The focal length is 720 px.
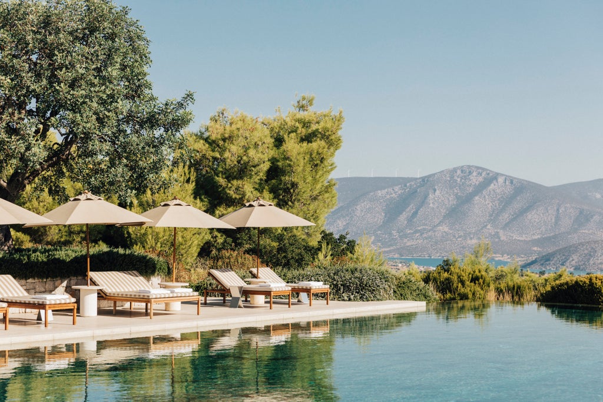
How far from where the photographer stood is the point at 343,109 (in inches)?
1249

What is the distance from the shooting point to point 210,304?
18.3 m

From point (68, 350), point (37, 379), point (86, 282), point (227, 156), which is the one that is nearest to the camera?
point (37, 379)

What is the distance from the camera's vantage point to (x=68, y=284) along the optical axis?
54.9 feet

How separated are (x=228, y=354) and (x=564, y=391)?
466 cm

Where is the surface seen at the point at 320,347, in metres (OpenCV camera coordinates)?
(0.30, 2.34, 11.49)

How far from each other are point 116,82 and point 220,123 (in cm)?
1105

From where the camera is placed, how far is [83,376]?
28.8ft

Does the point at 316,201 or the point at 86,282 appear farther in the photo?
the point at 316,201

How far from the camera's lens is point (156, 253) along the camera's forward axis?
997 inches

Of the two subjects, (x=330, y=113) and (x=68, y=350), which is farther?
(x=330, y=113)

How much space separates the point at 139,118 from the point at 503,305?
477 inches

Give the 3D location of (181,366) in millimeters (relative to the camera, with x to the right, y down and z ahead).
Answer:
(-1585, 2189, 9547)

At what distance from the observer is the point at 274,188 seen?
30312 mm

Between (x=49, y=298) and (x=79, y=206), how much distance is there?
2855 mm

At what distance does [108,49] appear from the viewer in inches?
835

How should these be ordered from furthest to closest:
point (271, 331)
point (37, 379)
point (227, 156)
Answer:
point (227, 156), point (271, 331), point (37, 379)

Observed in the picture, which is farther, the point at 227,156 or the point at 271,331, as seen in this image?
the point at 227,156

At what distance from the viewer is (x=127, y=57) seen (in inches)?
862

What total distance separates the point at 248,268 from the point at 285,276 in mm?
2764

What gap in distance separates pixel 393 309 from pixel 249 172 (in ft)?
42.3

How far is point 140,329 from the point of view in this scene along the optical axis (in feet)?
43.1

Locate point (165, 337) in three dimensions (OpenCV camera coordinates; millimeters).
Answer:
(-2366, 2371, 12523)
